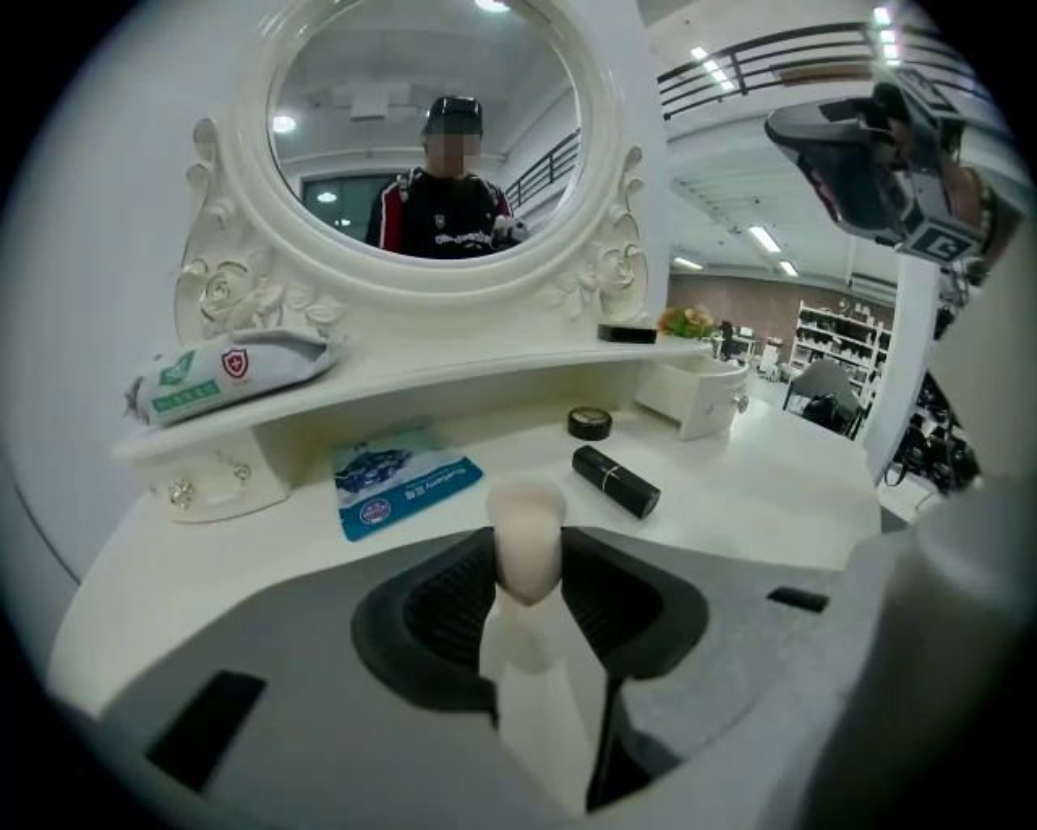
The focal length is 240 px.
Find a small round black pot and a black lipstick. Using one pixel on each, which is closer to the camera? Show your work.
Small round black pot: at (592, 423), depth ~ 25.6 cm
Black lipstick: at (616, 482), depth ~ 16.9 cm
Comparison: 16.9 < 25.6
Closer to the camera: black lipstick
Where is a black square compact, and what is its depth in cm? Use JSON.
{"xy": [627, 333], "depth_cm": 27.8}
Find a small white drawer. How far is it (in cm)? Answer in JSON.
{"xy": [697, 394], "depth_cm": 22.1}
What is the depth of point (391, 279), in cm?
21.8
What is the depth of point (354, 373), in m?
0.173
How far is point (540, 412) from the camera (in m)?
0.315
